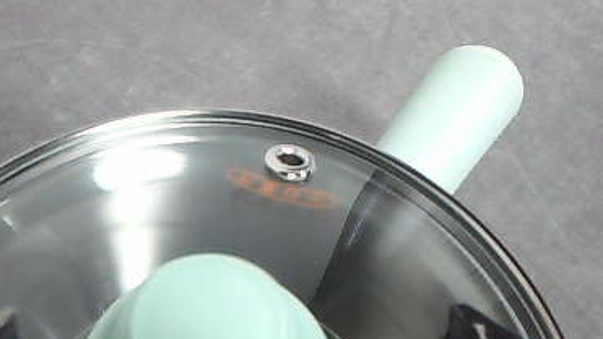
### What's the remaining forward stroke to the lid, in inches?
2.6 inches.

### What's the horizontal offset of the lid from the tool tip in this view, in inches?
1.7 inches to the left.

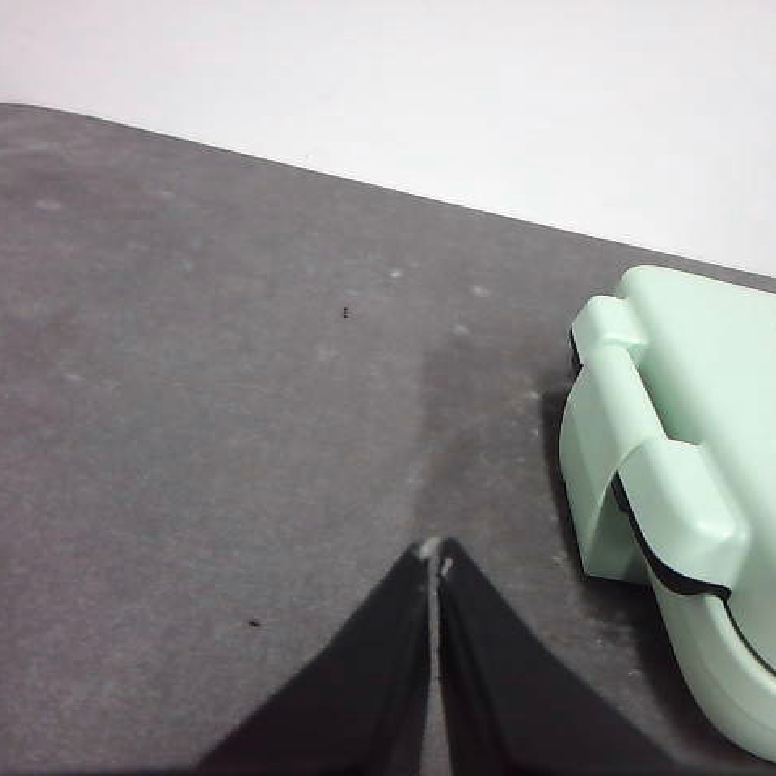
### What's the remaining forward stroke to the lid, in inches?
4.7 inches.

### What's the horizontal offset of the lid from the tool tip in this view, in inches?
4.5 inches to the right.

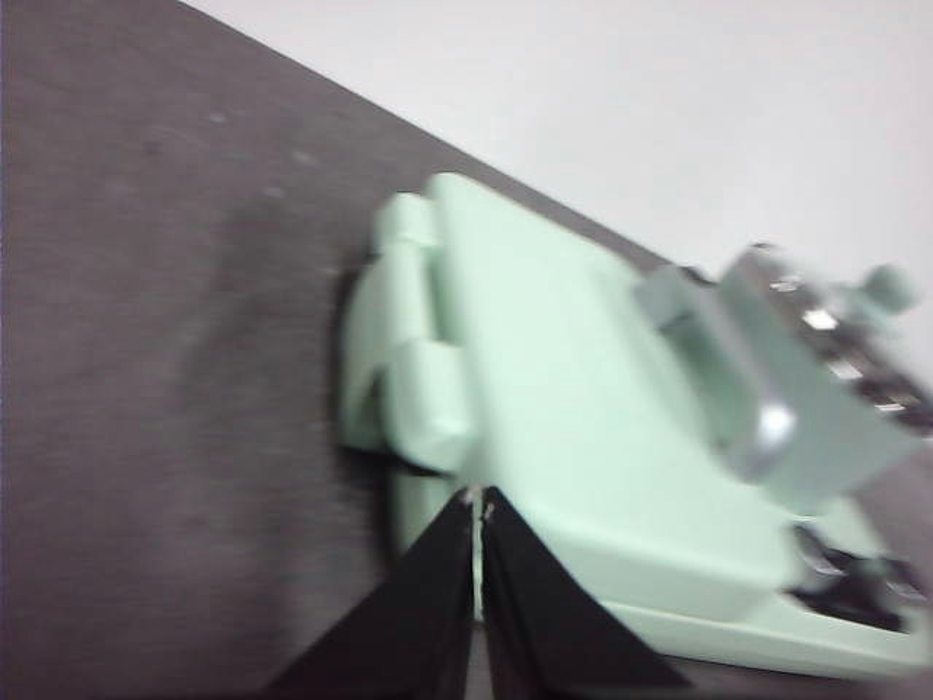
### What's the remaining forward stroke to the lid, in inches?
10.6 inches.

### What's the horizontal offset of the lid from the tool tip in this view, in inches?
8.9 inches to the right.

